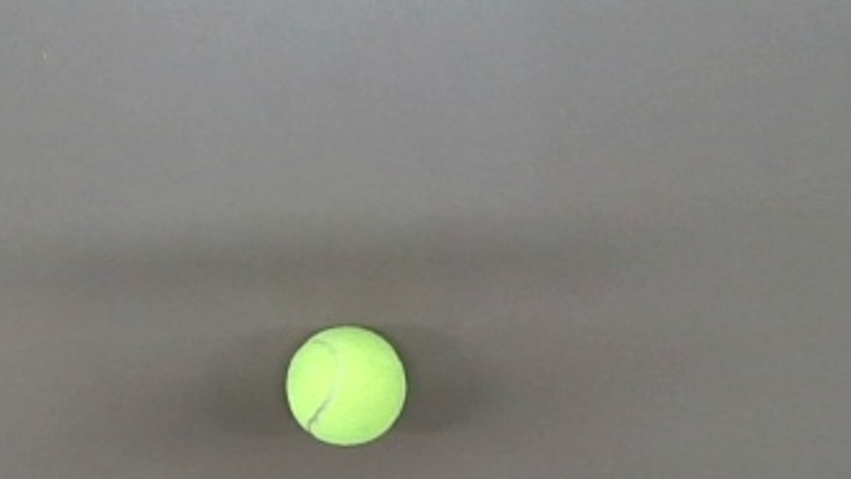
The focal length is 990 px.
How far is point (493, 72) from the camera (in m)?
0.54
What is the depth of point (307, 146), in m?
0.56
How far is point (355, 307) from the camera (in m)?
0.57
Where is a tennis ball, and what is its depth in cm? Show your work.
Pixel: (347, 380)
Edges: (286, 386), (406, 386)
Size in the image = 406 − 286 = 120 px
Real size ≈ 6.3 cm
Depth = focal length × real size / size in the image = 990 × 6.3 / 120 = 52.0 cm
